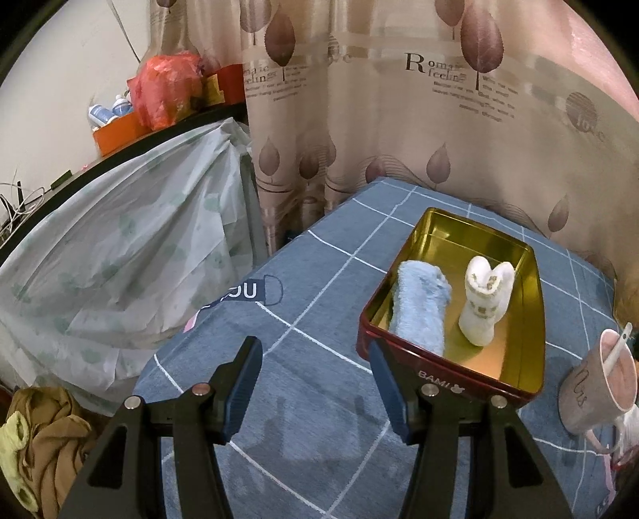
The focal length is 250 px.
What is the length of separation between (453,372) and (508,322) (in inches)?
5.48

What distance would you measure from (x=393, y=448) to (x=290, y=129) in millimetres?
599

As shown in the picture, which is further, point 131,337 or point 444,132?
point 131,337

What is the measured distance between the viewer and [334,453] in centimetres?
14.9

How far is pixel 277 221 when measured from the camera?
64.8cm

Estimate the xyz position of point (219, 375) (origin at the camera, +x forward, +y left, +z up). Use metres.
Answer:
(0.083, 0.036, -0.038)

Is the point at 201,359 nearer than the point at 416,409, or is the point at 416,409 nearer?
the point at 416,409

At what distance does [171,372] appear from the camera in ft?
0.646

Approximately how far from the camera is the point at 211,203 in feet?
1.888

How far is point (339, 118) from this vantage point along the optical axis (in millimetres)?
424

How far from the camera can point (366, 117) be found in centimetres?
42.8

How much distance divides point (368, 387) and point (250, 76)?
56.1 centimetres

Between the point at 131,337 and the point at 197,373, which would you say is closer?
the point at 197,373

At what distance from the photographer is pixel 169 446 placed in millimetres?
145

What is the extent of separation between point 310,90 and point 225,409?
61.3 centimetres

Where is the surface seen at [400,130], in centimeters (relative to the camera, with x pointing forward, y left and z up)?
(42.1, -17.6, 29.7)

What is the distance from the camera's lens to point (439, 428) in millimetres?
54

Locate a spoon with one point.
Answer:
(617, 347)
